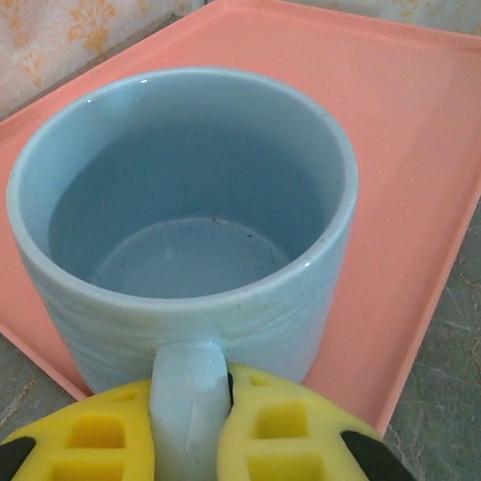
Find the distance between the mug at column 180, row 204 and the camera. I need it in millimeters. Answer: 158 millimetres.
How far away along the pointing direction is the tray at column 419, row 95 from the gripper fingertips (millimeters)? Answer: 227 millimetres.
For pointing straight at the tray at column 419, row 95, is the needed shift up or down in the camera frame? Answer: Up.
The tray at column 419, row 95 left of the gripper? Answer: No.
